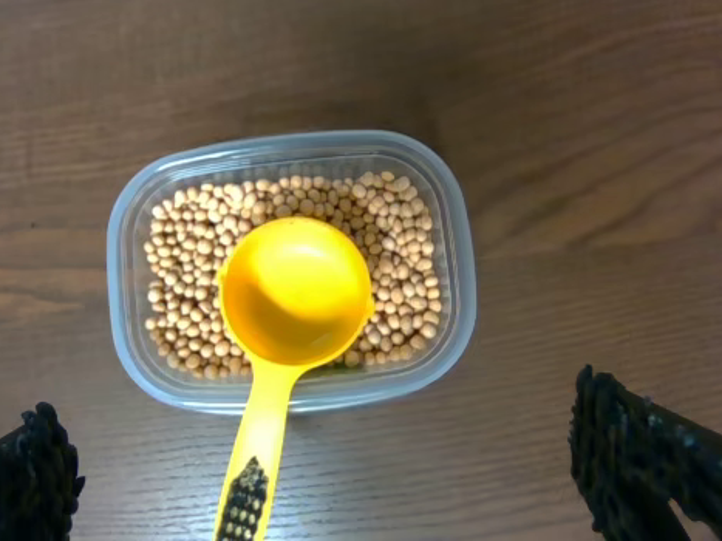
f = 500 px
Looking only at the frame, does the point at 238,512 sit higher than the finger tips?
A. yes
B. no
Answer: B. no
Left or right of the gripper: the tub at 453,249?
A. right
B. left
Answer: A. right
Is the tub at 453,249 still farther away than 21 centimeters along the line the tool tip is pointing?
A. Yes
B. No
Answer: B. No
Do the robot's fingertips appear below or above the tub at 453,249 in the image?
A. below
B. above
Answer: A. below
